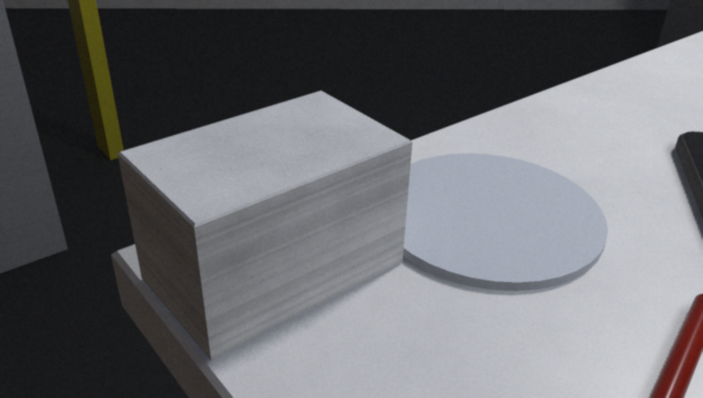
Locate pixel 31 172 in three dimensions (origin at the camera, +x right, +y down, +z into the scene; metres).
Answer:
(-0.700, -0.057, 1.464)

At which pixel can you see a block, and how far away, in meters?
(266, 215), 0.195 meters

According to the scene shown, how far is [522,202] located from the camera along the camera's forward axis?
28.1 cm

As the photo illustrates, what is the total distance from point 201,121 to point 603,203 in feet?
6.588

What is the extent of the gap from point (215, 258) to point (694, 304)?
15.9 cm

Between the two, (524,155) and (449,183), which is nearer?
(449,183)

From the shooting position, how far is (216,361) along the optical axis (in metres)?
0.209

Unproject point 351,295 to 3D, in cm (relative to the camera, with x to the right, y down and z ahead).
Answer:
(0.0, 3.4, 23.6)

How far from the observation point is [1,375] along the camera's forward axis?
4.203 ft

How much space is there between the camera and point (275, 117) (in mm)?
235

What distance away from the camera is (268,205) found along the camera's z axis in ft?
0.636

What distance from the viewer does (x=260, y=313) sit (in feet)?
0.698

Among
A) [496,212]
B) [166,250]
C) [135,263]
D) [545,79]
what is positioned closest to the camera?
[166,250]

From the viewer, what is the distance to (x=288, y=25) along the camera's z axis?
9.832 feet

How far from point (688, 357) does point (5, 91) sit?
1428 millimetres

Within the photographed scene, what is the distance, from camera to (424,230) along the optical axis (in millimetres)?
263

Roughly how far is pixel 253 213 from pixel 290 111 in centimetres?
5.9

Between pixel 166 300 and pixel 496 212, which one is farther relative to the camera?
pixel 496 212
